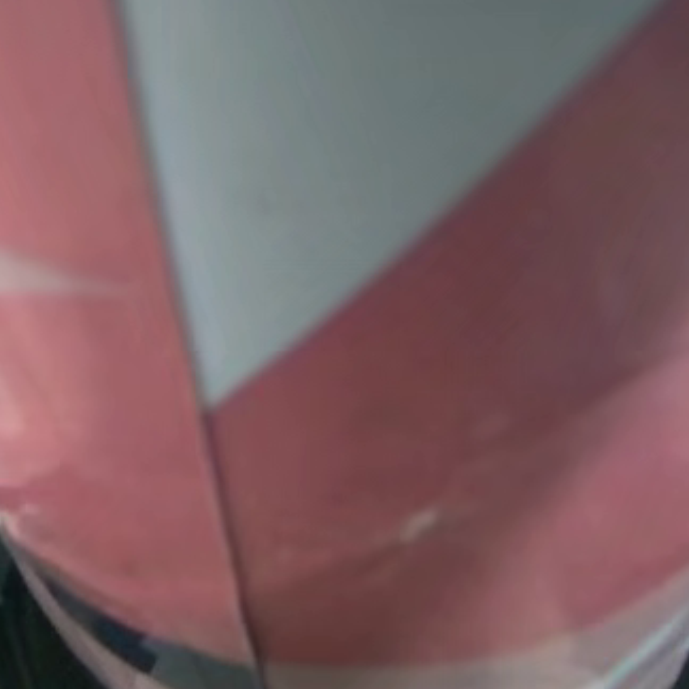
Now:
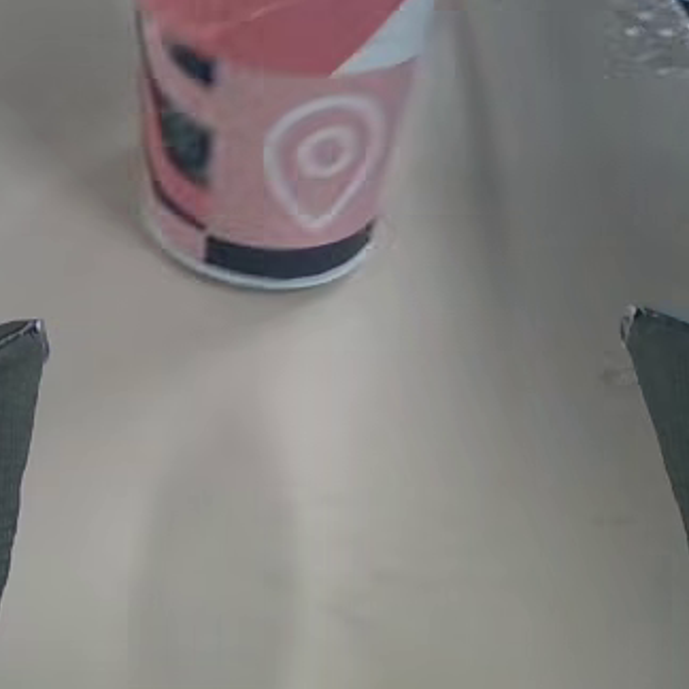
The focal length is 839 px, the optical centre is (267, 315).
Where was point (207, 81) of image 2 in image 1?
moved
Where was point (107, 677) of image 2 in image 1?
out of view
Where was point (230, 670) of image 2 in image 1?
out of view
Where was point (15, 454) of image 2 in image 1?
on the gripper
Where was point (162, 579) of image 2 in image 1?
out of view
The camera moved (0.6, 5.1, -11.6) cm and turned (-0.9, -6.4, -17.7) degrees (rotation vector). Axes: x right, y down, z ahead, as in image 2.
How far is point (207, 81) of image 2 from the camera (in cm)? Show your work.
In image 1: it moved, so can't triangulate
Depth by eye ≈ 16.7 cm
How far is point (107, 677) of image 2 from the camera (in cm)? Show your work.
In image 1: out of view, so can't triangulate
Depth by eye ≈ 14.7 cm
